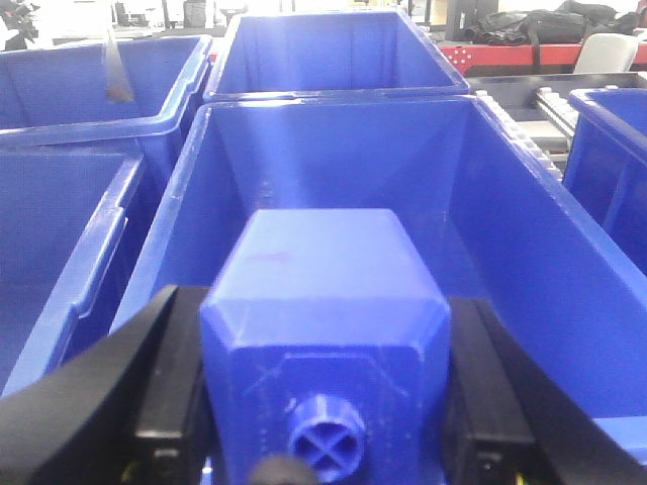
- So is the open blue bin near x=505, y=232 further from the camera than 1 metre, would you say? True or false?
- false
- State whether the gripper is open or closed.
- The gripper appears to be closed around a blue object.
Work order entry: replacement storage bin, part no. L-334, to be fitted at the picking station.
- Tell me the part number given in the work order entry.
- The part number is L-334.
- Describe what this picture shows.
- A blue object with a round, cross-ribbed opening is held up close to the camera between dark, blurry gripper parts, with several open blue bins behind it.
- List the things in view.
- Blue bins, a blue object with a round opening, dark gripper parts, a red rail, a black bag-like item.
